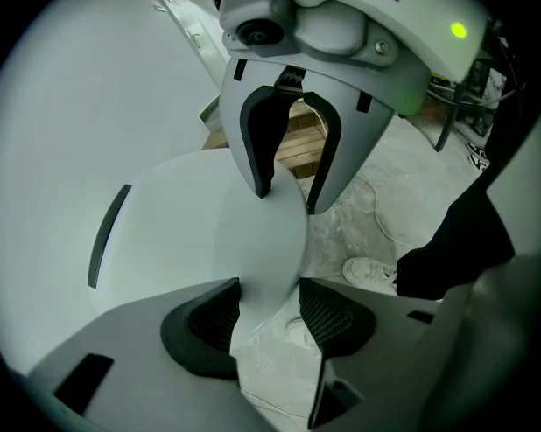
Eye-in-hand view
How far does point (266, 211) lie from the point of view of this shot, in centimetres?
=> It's roughly 12.5 centimetres from the lens.
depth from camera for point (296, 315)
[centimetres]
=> The depth is 41.1 centimetres.
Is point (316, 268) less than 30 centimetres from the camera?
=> nope
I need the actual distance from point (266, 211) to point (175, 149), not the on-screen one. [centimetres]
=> Approximately 88.0 centimetres.
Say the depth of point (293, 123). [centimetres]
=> Depth: 71.0 centimetres.
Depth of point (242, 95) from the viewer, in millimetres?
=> 64 millimetres from the camera.
